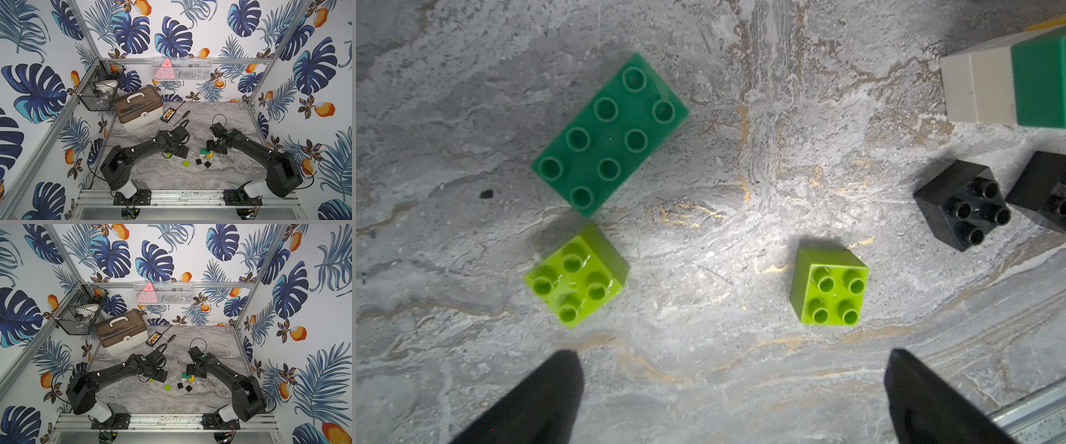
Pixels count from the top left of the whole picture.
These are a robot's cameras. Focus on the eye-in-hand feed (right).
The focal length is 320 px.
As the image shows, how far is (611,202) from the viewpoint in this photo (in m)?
0.17

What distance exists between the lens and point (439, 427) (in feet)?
0.64

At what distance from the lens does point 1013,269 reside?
19.2cm

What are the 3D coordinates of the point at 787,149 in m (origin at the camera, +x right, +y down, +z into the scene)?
(0.039, -0.035, 0.161)

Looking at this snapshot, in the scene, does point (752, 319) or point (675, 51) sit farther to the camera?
point (752, 319)

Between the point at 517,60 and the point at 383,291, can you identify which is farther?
the point at 383,291

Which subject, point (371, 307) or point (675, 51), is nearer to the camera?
point (675, 51)

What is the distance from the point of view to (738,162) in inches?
6.37

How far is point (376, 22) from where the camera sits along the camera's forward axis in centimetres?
13.6

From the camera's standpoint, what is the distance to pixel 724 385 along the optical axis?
0.661ft

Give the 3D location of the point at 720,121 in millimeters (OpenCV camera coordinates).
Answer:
(5, -46, 155)

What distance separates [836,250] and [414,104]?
0.21 meters

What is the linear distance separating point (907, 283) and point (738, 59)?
0.15m

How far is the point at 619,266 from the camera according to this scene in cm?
16.7

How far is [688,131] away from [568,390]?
106 mm

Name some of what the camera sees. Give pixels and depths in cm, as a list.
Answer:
- dark-green brick (610, 135): 13.7 cm

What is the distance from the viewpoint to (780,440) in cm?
21.7

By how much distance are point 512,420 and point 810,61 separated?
0.528ft
